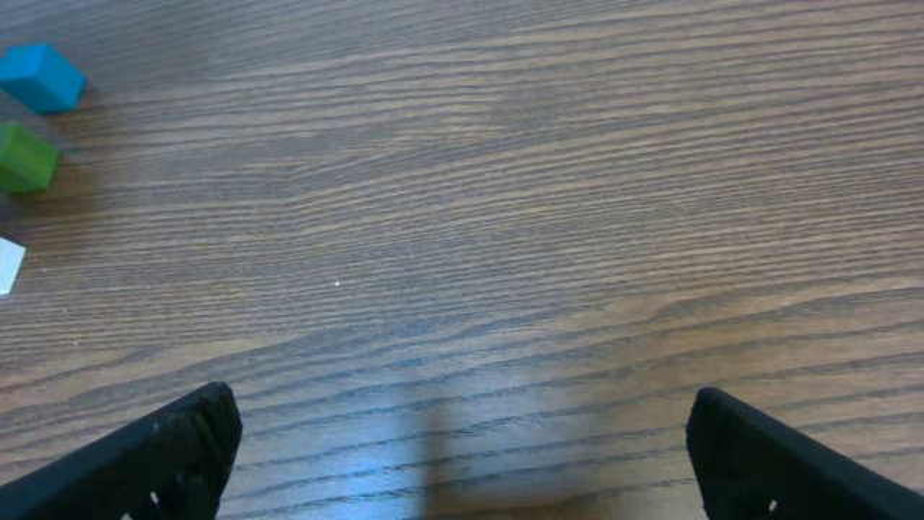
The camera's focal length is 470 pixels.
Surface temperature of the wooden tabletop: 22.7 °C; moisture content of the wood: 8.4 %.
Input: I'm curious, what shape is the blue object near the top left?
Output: A cube
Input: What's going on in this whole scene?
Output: A dark wood-grain surface fills most of the view, with a few small colored objects at the left edge: a blue block, a green block and part of something white. Two black gripper fingers reach in from the bottom corners, and nothing is held between them.
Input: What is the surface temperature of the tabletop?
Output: 22.7 °C
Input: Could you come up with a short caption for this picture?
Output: Colored blocks at a wooden table's edge
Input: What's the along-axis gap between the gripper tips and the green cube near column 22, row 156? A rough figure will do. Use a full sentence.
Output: The forward distance from the fingertips along the tool axis to the green cube near column 22, row 156 is 7 inches.
